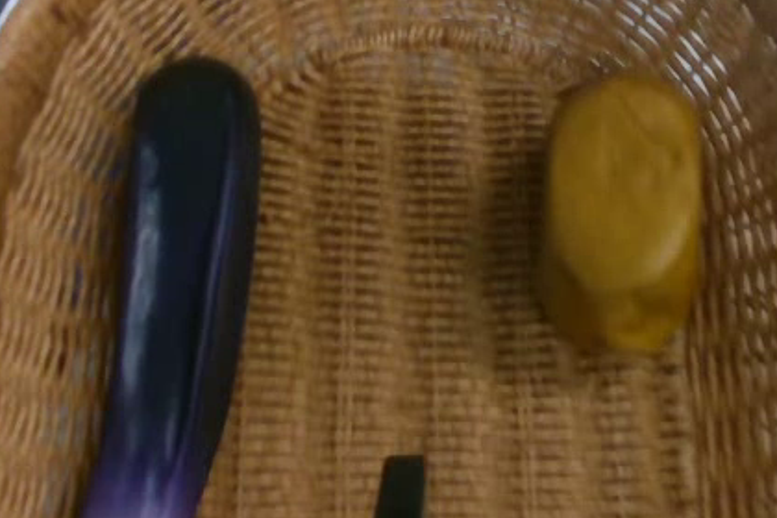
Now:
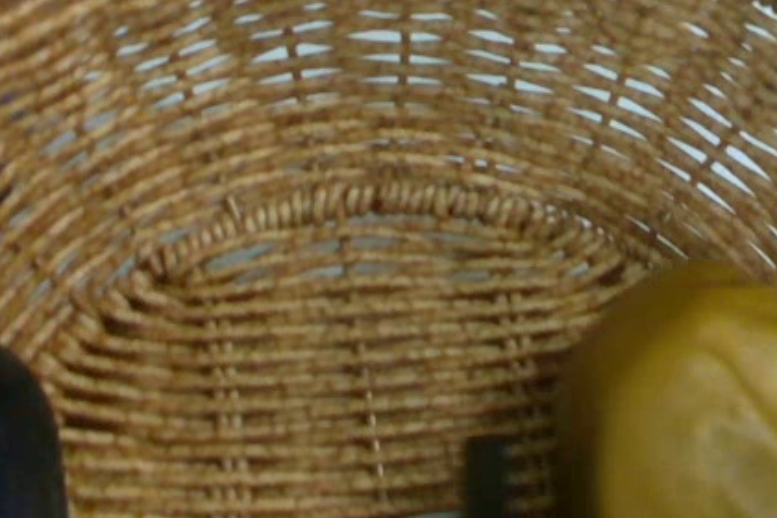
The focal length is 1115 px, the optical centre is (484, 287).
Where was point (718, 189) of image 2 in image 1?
[640, 42]
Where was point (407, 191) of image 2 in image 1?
[463, 33]
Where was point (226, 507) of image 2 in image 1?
[342, 186]
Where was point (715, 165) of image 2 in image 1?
[639, 27]
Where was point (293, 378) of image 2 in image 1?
[386, 125]
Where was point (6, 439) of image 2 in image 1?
[240, 112]
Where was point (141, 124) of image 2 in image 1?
out of view
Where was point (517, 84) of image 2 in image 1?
out of view
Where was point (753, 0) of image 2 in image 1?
out of view
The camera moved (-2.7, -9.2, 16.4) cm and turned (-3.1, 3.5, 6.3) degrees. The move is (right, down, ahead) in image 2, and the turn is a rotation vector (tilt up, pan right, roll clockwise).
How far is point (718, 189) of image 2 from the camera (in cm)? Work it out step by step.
In image 1: (640, 42)
Lens distortion: small
Without the rotation = (640, 42) rotated by (3.1, -3.5, -6.3) degrees = (542, -32)
Disparity in y = -32 - 189 = -221 px
Pixels from centre = -32 - 287 = -319 px
Depth = (focal length * move down - pixels from centre * move ahead) / disparity = (1115 * (-9.2) - (-319) * 16.4) / (-221) = (-10258 - (-5231.6)) / (-221) = -5026.4 / (-221) = 22.7 cm
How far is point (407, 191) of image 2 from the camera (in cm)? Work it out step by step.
In image 1: (463, 33)
Lens distortion: small
Without the rotation = (463, 33) rotated by (3.1, -3.5, -6.3) degrees = (362, -25)
Disparity in y = -25 - 191 = -216 px
Pixels from centre = -25 - 287 = -312 px
Depth = (focal length * move down - pixels from centre * move ahead) / disparity = (1115 * (-9.2) - (-312) * 16.4) / (-216) = (-10258 - (-5116.8)) / (-216) = -5141.2 / (-216) = 23.8 cm
